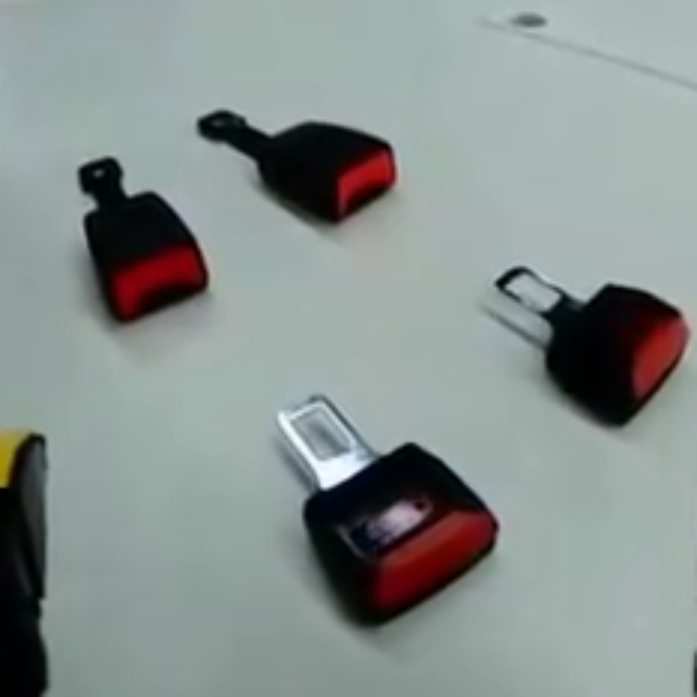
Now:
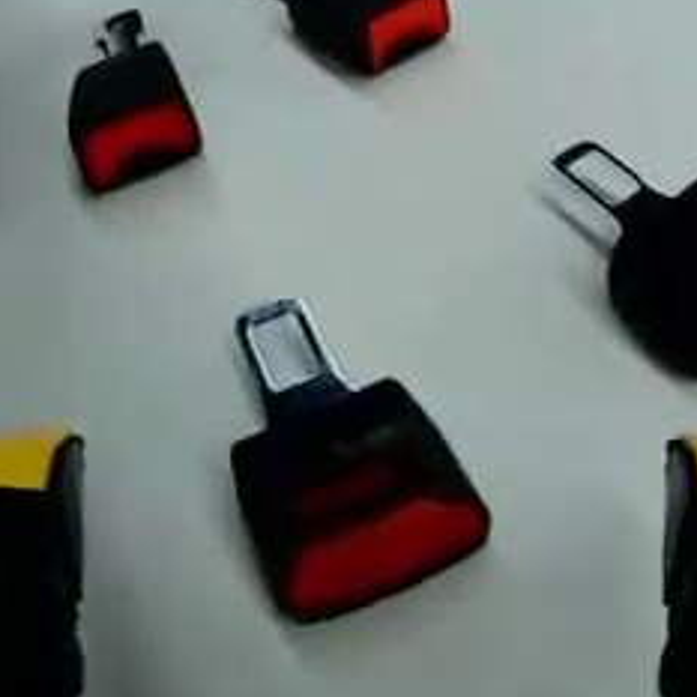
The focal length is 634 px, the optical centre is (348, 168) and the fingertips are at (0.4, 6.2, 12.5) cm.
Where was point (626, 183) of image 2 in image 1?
[550, 295]
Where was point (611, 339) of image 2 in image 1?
[553, 405]
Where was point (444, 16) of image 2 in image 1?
[392, 171]
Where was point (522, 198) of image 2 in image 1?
[471, 313]
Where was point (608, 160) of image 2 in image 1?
[535, 279]
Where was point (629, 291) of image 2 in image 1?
[563, 370]
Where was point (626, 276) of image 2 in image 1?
[560, 361]
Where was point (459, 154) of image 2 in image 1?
[417, 282]
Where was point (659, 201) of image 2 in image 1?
[576, 306]
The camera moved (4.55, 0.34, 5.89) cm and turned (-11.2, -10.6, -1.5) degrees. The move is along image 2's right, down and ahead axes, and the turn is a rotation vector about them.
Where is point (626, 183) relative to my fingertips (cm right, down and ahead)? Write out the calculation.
Match in image 1: (550, 295)
Lens distortion: too large to triangulate
Estimated depth ≈ 19.9 cm
Right of the camera ≈ 9.4 cm
Down from the camera ≈ 0.5 cm
Offset = (right, down, depth) − fingertips = (9.4, 0.5, 19.9) − (0.4, 6.2, 12.5) = (9.0, -5.7, 7.4) cm
Between the fingers? no
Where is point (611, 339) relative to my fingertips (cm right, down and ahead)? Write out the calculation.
Match in image 1: (553, 405)
Lens distortion: large, but it has little effect on this depth
With the camera's turn undone = (553, 405) rotated by (11.2, 10.6, 1.5) degrees = (672, 291)
Disparity in x = 672 − 611 = 61 px
Pixels from centre = 672 − 348 = 324 px
Depth = (focal length × move right − pixels from centre × move ahead) ÷ disparity = (634 × 4.55 − 324 × 5.89) ÷ 61 = (2884.7 − 1908.36) ÷ 61 = 976.34 ÷ 61 = 16.0 cm
Right of the camera ≈ 7.2 cm
Down from the camera ≈ 4.7 cm
Offset = (right, down, depth) − fingertips = (7.2, 4.7, 16.0) − (0.4, 6.2, 12.5) = (6.8, -1.5, 3.5) cm
Between the fingers? no
